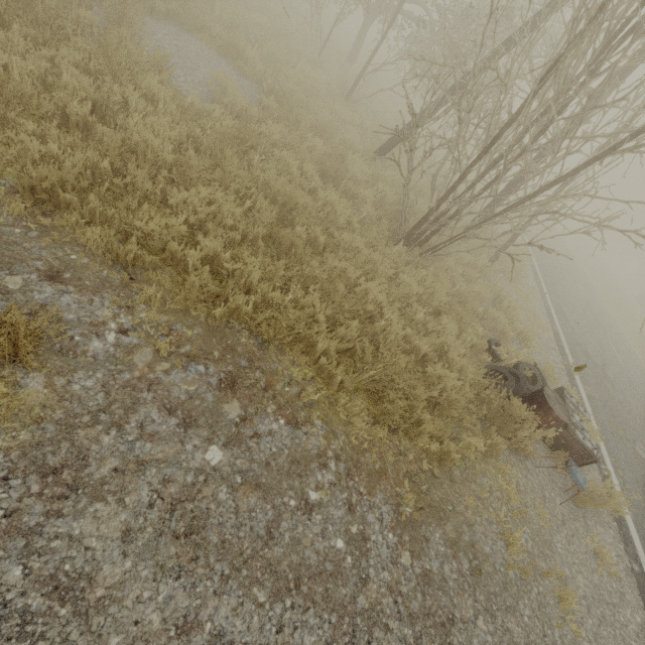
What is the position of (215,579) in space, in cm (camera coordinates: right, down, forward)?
(-79, 189, 237)

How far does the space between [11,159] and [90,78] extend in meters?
2.38

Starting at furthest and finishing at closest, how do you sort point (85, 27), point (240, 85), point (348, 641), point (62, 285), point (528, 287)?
1. point (528, 287)
2. point (240, 85)
3. point (85, 27)
4. point (62, 285)
5. point (348, 641)

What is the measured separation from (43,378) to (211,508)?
164 cm

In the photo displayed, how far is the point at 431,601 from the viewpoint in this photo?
3.15 metres

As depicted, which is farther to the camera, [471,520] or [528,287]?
[528,287]

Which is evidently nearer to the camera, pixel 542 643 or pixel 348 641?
pixel 348 641

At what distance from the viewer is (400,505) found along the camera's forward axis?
3625mm

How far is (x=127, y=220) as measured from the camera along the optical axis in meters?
3.46

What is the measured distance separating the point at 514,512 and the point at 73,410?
520 centimetres

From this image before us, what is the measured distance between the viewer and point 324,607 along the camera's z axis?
2652 mm

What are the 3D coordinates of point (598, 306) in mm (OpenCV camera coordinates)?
(13688, -776, 16016)

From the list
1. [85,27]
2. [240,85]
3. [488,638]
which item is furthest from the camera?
[240,85]

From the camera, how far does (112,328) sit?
2959 millimetres

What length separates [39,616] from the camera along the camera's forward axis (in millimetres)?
1845

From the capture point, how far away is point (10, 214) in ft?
9.90

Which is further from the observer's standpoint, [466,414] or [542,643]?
[466,414]

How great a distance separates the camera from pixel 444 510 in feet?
12.6

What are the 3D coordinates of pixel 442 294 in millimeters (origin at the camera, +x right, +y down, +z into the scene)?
(2246, -517, 6016)

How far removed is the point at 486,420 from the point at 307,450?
3.39 meters

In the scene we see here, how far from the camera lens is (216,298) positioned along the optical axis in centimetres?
380

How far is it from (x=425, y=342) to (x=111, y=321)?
420cm

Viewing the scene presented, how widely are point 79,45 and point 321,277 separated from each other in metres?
4.62
